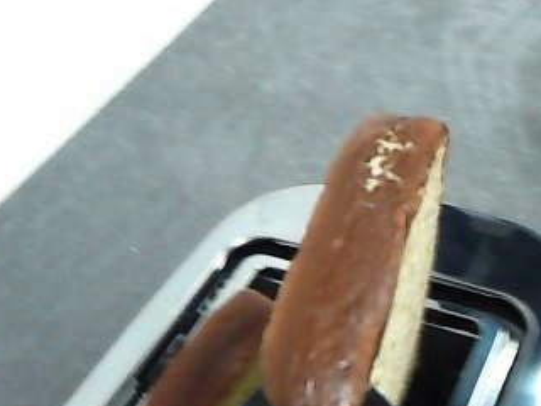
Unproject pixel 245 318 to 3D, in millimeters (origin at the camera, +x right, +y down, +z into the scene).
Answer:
(-7, 35, 228)

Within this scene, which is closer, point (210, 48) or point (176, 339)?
point (176, 339)

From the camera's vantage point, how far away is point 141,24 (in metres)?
0.789

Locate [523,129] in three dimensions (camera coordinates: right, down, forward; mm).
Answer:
(203, -59, 611)

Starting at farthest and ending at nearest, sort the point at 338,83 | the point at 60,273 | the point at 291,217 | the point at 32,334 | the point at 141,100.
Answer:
the point at 141,100 → the point at 338,83 → the point at 60,273 → the point at 32,334 → the point at 291,217

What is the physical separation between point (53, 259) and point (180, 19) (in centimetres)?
34.4

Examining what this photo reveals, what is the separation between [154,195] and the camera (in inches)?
25.21

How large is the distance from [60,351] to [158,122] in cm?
26.1

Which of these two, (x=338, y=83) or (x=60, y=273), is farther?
(x=338, y=83)

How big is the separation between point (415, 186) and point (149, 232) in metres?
0.499

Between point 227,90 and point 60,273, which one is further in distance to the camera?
point 227,90

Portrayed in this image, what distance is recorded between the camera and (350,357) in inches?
4.24

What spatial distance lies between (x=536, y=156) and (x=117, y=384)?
0.422m

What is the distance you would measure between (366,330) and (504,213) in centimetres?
46.4

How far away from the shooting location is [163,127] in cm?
71.5

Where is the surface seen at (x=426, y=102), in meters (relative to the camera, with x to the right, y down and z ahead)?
(0.136, -0.087, 0.665)

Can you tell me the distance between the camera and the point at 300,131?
0.669 meters

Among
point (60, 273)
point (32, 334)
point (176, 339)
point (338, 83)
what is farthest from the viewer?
point (338, 83)

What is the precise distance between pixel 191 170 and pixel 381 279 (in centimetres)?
55.2

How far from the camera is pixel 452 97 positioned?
662 mm

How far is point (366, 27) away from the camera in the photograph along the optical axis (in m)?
0.778

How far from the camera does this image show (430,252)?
0.184m

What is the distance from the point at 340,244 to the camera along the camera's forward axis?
4.59 inches
